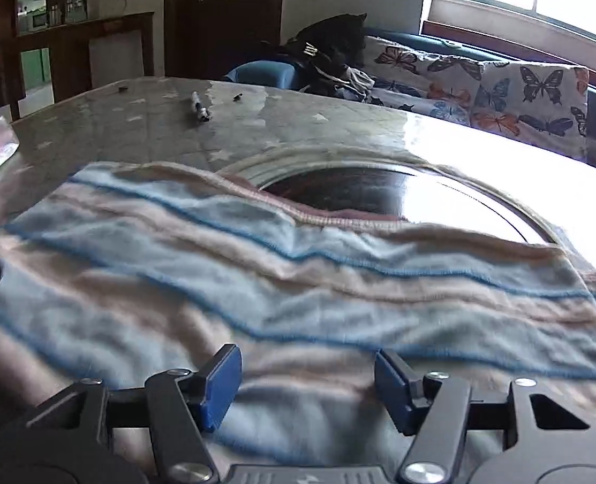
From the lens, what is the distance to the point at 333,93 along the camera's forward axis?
1.484m

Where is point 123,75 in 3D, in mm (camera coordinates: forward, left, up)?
(2651, 1333, 1286)

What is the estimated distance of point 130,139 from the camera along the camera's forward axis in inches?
15.92

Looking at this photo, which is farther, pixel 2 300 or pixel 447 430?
pixel 2 300

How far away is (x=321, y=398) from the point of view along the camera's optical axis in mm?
152

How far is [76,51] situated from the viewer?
100.78 inches

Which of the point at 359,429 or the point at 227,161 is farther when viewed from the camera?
the point at 227,161

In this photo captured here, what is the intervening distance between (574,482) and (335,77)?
1624 millimetres

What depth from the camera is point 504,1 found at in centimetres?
208.2

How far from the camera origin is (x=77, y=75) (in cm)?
273.0

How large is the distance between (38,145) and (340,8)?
1.958 m

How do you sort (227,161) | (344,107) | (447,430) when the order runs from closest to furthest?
(447,430) < (227,161) < (344,107)

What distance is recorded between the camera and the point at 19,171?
1.114 feet

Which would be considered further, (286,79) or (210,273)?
(286,79)

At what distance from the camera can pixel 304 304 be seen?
203 millimetres

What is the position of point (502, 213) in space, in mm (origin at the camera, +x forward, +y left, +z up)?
(314, -177, 26)

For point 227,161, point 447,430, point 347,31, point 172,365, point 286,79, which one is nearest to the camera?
point 447,430

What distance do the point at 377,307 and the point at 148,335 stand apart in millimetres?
116

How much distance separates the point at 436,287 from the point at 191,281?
131mm

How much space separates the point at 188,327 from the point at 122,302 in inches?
1.51

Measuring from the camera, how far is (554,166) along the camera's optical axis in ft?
1.440

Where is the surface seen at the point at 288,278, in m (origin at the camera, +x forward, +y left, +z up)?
(0.218, 0.005, -0.020)

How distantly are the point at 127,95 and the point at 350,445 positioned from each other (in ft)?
2.047
